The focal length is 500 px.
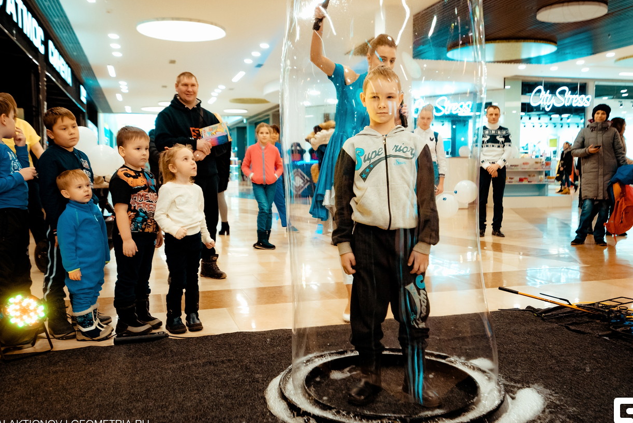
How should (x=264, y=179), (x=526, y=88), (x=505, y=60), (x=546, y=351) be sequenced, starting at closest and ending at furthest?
(x=546, y=351) → (x=264, y=179) → (x=505, y=60) → (x=526, y=88)

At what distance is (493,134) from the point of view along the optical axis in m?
6.04

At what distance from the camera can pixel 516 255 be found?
5.09m

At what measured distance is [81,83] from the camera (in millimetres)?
14276

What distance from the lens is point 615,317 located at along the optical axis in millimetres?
2741

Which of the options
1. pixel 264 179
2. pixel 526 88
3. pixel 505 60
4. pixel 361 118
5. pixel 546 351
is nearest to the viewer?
pixel 361 118

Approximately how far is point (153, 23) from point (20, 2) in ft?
11.3

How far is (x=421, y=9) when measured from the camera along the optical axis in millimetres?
1750

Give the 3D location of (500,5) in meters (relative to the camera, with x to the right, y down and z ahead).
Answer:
(2.94, -3.28, 7.91)

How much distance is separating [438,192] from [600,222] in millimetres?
5003

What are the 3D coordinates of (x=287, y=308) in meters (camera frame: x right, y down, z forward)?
(-0.18, 0.61, 3.14)

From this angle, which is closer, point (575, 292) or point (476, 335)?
point (476, 335)

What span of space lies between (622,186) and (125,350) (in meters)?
5.43

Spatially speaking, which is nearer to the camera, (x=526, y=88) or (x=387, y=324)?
(x=387, y=324)

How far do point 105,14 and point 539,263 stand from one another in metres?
8.33

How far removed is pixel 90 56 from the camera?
1226 centimetres

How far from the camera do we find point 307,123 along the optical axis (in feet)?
6.06

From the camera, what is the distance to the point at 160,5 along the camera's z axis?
852cm

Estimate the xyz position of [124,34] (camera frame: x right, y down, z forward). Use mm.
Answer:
(-4018, -3699, 10394)

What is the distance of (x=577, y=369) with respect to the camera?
82.5 inches

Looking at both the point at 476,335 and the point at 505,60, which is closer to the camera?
the point at 476,335

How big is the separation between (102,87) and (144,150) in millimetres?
16270

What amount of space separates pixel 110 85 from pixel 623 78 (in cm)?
1691
